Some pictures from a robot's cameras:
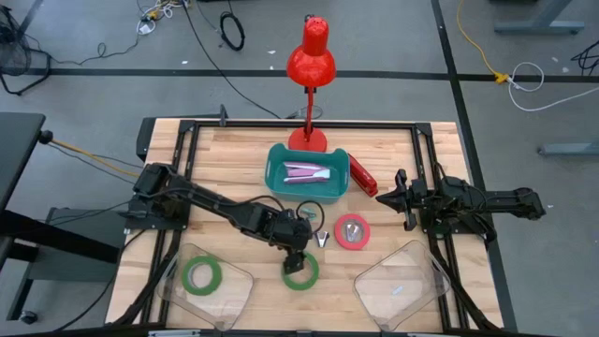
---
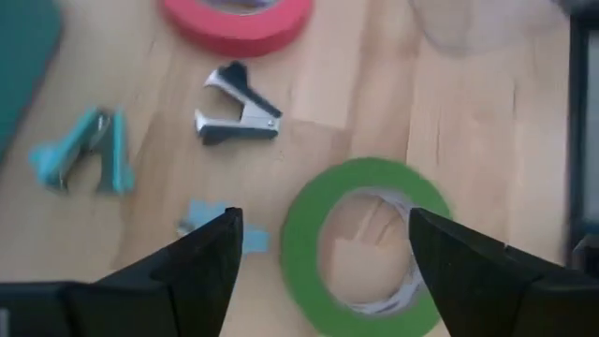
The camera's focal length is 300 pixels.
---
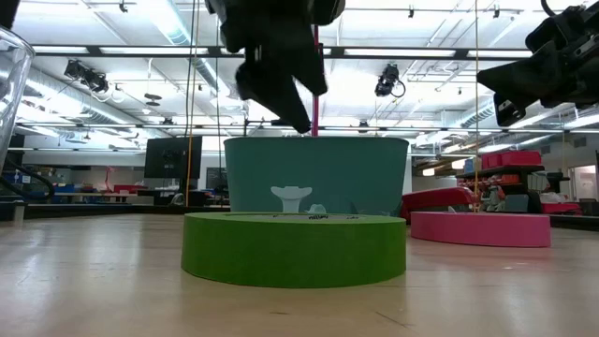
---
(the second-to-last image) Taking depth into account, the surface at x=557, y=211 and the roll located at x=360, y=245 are 17.8cm apart.
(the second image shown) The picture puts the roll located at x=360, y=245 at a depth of 21.6cm.
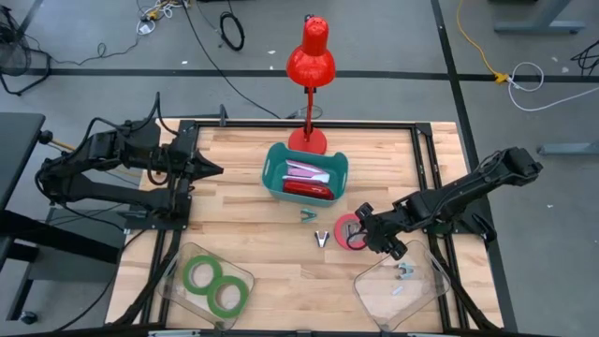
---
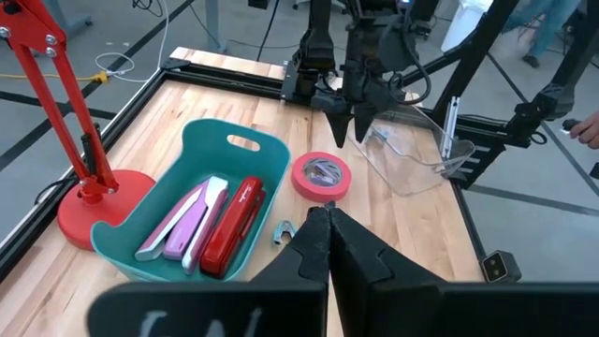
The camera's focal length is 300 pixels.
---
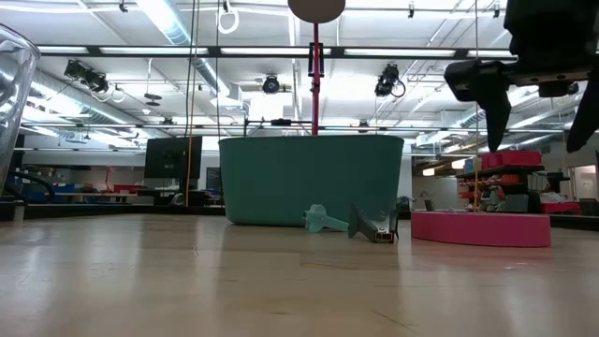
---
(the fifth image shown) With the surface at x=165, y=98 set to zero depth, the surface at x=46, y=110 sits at -37.4cm.
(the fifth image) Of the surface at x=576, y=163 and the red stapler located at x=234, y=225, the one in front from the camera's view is the red stapler located at x=234, y=225.
